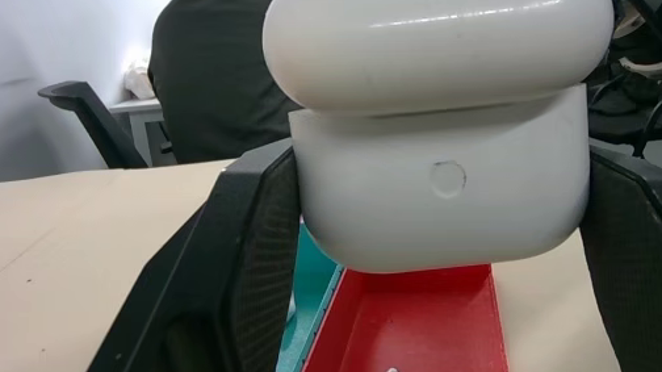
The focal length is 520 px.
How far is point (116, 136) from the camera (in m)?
0.942
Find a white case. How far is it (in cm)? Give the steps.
Location: (439, 120)
Edges: (291, 130), (585, 99)
Apparent span = sqrt((585 - 291)^2 + (130 - 99)^2) = 296 px
Physical span: about 5.1 cm
Depth = focal length * physical span / apparent span = 520 * 5.1 / 296 = 9.0 cm
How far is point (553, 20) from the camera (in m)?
0.076
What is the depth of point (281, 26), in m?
0.079
